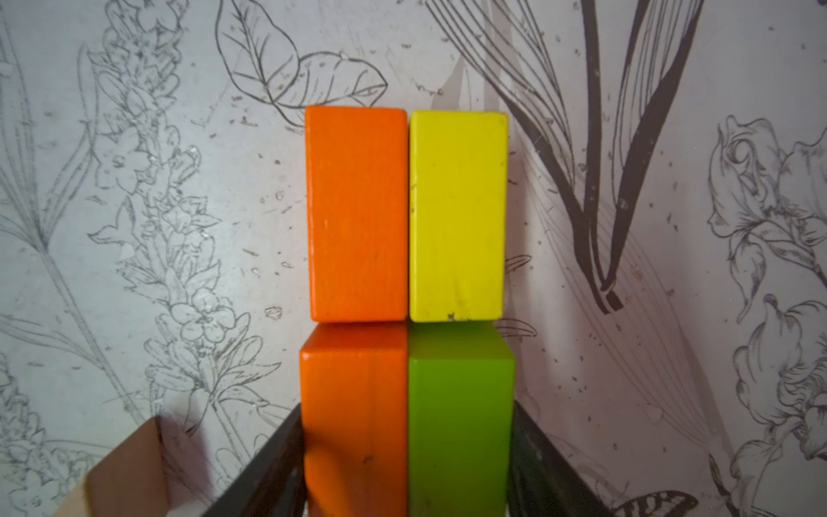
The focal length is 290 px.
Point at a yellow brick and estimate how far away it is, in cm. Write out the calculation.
Location: (459, 214)
Edges: (409, 216), (505, 218)
Size in the image = √((505 - 409)² + (218 - 216)²) = 96 px
Actual size ≈ 2.9 cm
Distance = focal length · actual size / size in the image = 290 · 2.9 / 96 = 8.8 cm
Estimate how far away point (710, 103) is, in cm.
12.2
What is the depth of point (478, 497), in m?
0.09
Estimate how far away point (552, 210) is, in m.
0.12
